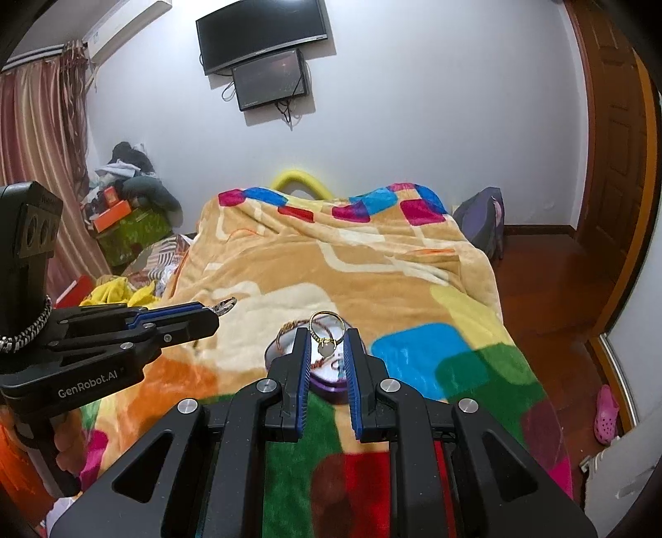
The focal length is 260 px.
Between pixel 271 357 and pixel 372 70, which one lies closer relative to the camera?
pixel 271 357

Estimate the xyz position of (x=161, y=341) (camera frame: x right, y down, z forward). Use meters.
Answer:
(-0.091, 0.038, 0.121)

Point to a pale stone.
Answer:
(327, 349)

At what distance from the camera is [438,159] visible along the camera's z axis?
1.25 metres

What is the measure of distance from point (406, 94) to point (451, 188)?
0.61m

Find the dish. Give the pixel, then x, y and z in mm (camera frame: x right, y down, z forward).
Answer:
(327,383), at (5, 95, 208)

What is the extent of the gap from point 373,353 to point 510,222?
1.71 m

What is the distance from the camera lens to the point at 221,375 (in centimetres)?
26.1

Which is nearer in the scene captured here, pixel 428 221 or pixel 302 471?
pixel 302 471

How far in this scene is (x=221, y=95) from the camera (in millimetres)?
1165

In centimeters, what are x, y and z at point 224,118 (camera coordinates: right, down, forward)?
(-59.0, -93.5, 125.6)

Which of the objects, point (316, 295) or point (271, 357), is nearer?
point (271, 357)

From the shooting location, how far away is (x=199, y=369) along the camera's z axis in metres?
0.27

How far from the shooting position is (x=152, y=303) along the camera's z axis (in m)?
0.60

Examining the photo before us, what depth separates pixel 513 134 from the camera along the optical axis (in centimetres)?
104.0

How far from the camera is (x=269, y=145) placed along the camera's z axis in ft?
4.39

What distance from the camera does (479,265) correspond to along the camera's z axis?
1.473ft

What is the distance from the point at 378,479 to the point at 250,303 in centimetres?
29.7

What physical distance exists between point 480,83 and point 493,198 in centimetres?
68.7
